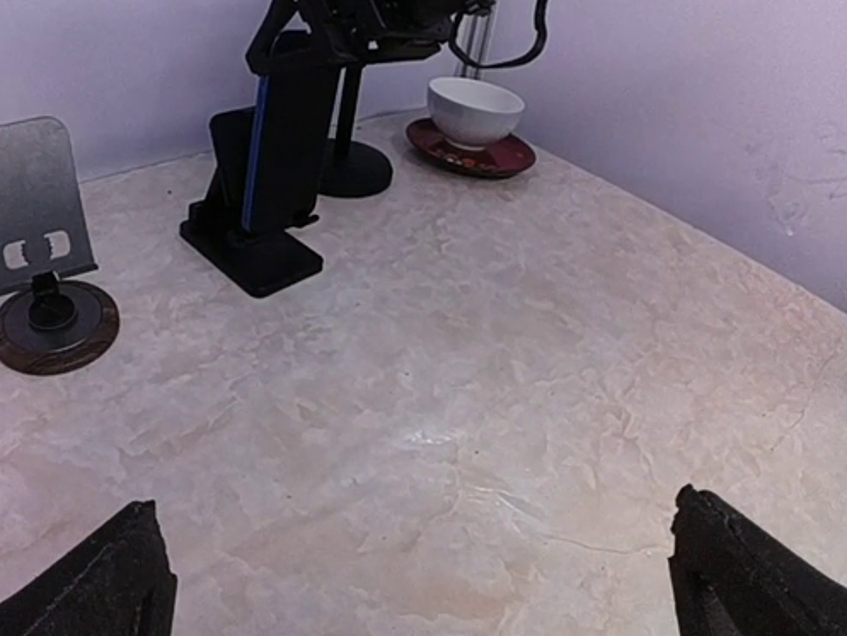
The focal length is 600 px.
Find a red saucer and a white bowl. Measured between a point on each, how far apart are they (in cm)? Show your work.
Red saucer: pixel (510, 157), depth ~ 70.4 cm
White bowl: pixel (472, 111), depth ~ 66.6 cm
Difference in the image plane ~ 6.7 cm
Depth difference = 70.4 - 66.6 = 3.8 cm
Straight-line distance = sqrt(difference in the image plane**2 + depth difference**2) = sqrt(6.7**2 + 3.8**2) = 7.7 cm
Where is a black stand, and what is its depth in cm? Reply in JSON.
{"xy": [355, 169], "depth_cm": 61.0}
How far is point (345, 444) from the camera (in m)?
0.330
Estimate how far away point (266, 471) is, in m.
0.304
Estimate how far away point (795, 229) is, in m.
0.658
